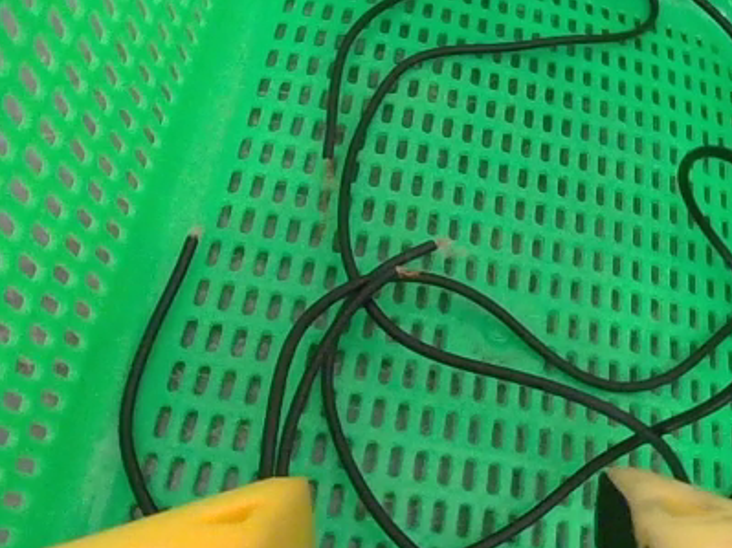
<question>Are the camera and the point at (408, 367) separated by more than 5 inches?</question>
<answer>Yes.</answer>
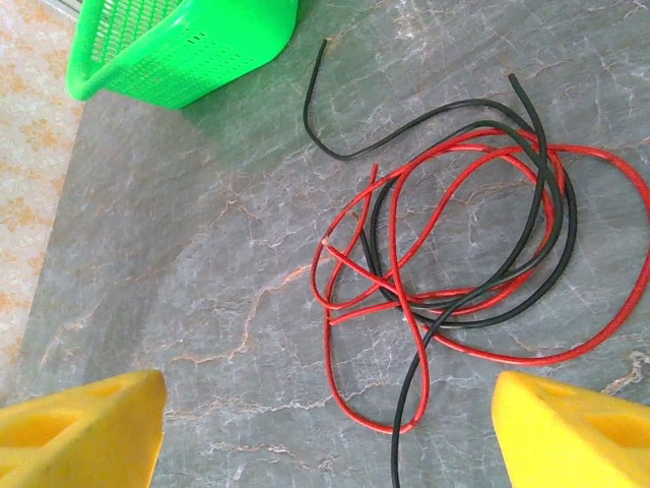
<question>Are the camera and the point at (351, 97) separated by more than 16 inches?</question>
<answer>No.</answer>
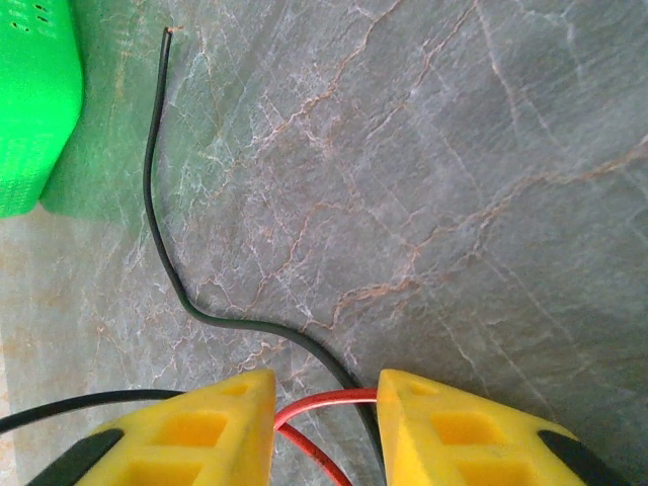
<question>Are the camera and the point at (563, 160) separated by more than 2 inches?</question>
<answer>Yes.</answer>
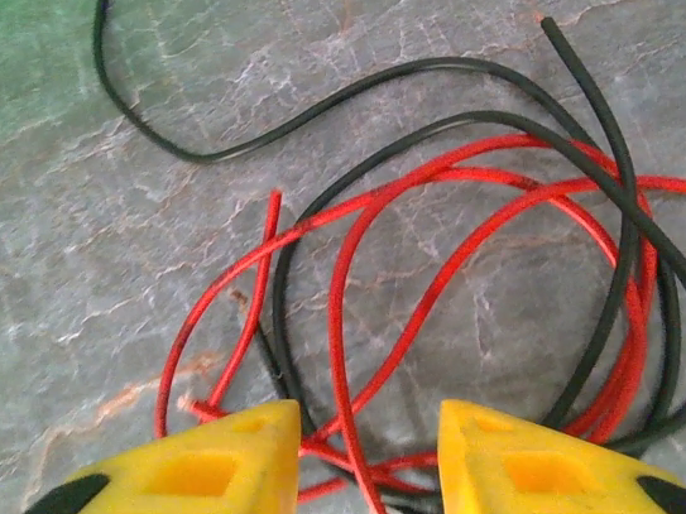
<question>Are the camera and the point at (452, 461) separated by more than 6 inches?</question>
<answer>No.</answer>
